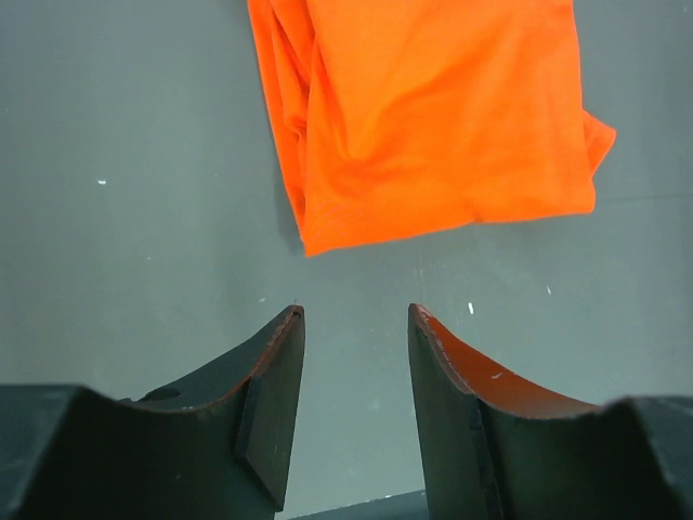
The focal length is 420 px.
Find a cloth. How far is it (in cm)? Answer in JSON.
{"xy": [425, 116], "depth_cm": 25.1}
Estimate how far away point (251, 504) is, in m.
0.080
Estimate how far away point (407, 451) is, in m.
0.286
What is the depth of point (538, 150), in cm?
26.7
